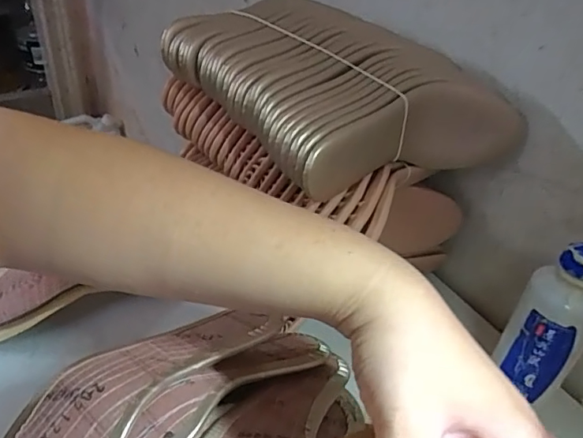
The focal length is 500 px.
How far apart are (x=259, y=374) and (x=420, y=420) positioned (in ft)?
0.560

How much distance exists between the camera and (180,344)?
1.108ft

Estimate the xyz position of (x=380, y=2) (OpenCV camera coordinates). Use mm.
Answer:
(98, -240, 559)

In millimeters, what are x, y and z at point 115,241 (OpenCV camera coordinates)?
(-89, 12, 250)

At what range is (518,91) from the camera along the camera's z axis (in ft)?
1.426

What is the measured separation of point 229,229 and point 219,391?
123mm

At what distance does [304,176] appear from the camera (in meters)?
0.341

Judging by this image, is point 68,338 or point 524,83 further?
point 68,338

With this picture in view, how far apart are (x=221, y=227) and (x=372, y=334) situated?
0.086 metres

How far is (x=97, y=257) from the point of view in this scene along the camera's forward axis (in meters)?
0.253

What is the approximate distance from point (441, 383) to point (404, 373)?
0.049 feet

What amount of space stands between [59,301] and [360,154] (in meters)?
0.317

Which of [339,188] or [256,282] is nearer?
[256,282]

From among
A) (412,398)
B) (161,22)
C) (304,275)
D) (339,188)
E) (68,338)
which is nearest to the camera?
(412,398)

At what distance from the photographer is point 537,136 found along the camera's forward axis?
1.443 ft

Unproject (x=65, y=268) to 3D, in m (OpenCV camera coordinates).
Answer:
(-0.122, 0.027, 0.266)

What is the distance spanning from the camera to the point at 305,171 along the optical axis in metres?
0.340

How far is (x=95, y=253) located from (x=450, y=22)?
0.403m

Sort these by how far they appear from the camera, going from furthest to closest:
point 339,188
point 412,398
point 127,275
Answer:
point 339,188 > point 127,275 > point 412,398

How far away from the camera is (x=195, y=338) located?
1.137 ft

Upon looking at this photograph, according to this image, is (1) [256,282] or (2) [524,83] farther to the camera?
(2) [524,83]

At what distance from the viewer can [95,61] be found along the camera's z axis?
1.630 meters

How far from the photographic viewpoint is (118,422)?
10.58 inches
